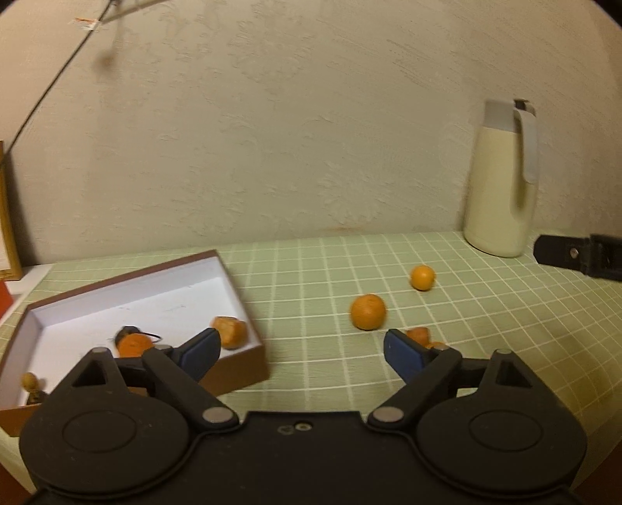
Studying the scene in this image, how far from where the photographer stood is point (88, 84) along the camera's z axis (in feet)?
1.16

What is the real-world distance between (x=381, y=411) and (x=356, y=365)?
0.21 metres

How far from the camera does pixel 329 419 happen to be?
6.1cm

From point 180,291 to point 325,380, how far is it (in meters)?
0.24

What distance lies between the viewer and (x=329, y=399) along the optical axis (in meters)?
0.23

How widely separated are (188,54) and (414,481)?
0.55 metres

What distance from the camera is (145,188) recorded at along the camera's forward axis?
1.540 feet

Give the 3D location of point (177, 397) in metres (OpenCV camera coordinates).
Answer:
(-0.033, 0.035, 0.065)

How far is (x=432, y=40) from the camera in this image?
0.36m

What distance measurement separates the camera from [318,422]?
0.06m

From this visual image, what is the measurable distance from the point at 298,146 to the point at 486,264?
1.207 feet

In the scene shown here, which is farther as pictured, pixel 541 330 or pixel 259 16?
pixel 259 16

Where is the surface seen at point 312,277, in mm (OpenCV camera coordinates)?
(10, 20, 404)

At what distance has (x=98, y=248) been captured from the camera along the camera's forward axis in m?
0.51

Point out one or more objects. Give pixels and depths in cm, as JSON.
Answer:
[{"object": "box", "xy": [241, 373], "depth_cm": 23.2}]

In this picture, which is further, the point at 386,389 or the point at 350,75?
the point at 350,75

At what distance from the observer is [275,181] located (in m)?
0.48

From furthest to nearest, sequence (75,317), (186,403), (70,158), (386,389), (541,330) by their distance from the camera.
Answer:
(70,158)
(75,317)
(541,330)
(386,389)
(186,403)
